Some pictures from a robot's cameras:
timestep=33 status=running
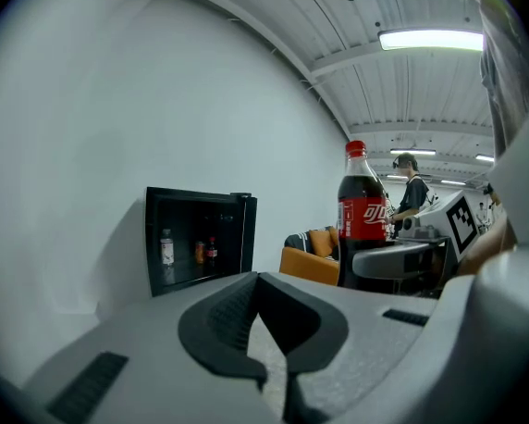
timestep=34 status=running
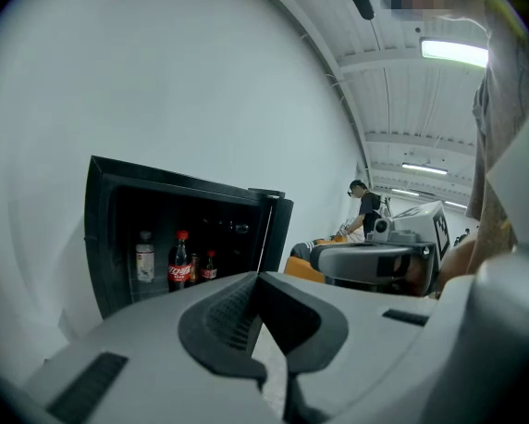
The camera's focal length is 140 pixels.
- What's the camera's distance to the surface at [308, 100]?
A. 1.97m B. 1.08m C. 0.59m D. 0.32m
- B. 1.08m
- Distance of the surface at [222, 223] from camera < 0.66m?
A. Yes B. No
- A. Yes
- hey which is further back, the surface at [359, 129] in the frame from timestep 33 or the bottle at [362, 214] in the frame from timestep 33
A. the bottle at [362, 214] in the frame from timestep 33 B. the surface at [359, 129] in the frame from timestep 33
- B. the surface at [359, 129] in the frame from timestep 33
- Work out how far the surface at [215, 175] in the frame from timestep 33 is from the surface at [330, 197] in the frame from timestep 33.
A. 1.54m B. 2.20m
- B. 2.20m
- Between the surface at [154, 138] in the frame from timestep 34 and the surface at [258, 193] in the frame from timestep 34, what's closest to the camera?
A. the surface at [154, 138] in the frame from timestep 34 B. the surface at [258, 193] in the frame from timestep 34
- B. the surface at [258, 193] in the frame from timestep 34
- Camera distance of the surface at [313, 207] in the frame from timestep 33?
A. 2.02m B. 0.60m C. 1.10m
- A. 2.02m
